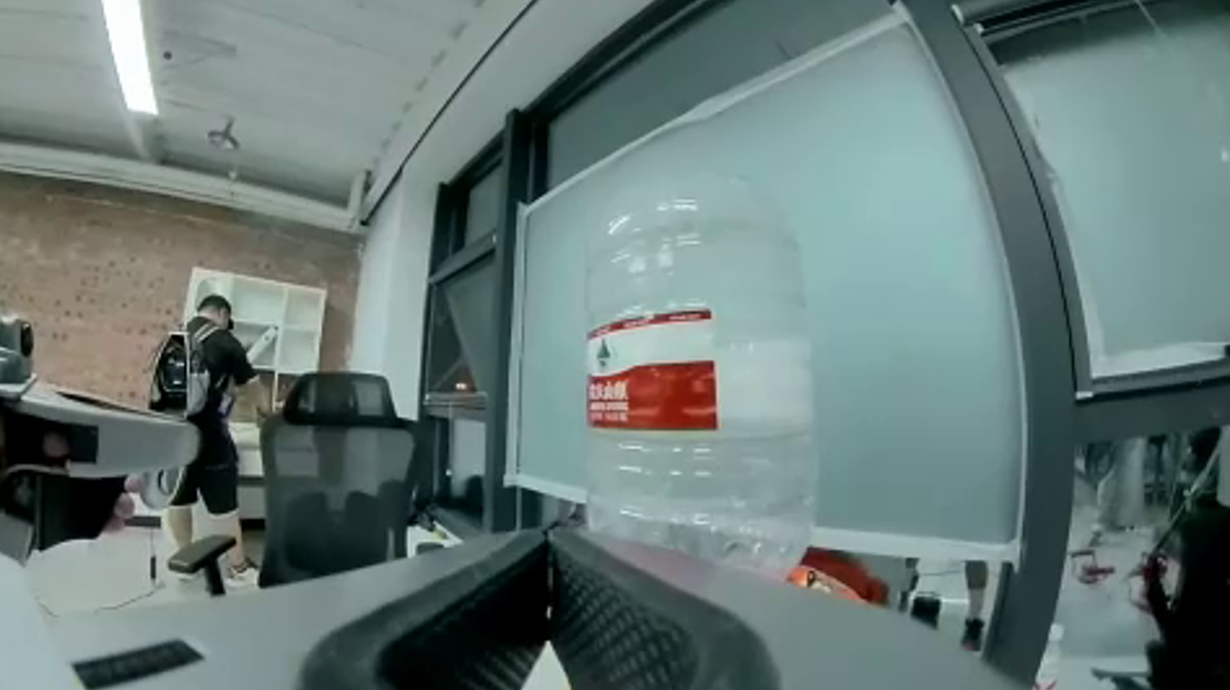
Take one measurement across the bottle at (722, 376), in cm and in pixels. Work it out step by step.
Real size ≈ 20.8 cm
Endpoints: (587, 376), (810, 376)
Size in the image = 810 − 587 = 223 px
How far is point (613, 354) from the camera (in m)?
0.358
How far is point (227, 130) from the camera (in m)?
1.729
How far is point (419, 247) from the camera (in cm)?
243.4
